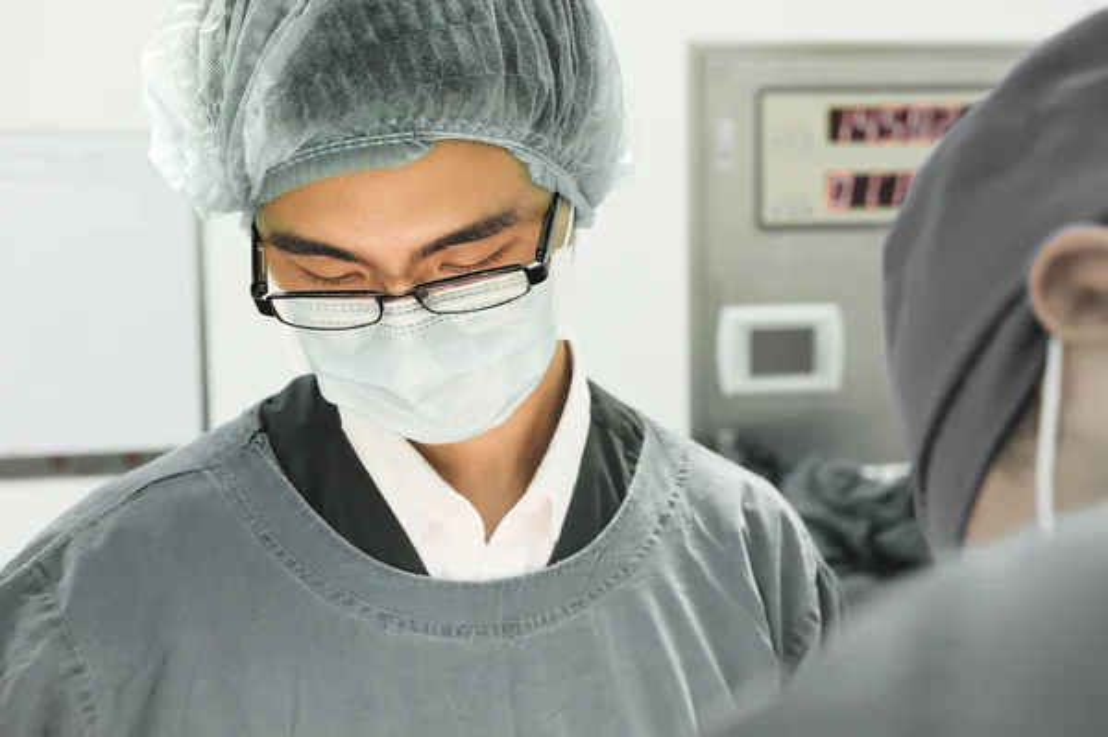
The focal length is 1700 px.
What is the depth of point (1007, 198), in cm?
55.0
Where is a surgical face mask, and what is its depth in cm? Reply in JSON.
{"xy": [444, 362], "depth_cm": 81.3}
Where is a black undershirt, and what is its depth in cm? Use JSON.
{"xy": [373, 516], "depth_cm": 82.9}
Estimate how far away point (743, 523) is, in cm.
87.6
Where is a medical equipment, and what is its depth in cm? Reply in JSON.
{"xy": [809, 231], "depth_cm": 148.3}
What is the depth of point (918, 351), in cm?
58.1
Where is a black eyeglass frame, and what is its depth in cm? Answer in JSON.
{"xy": [416, 294], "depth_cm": 79.1}
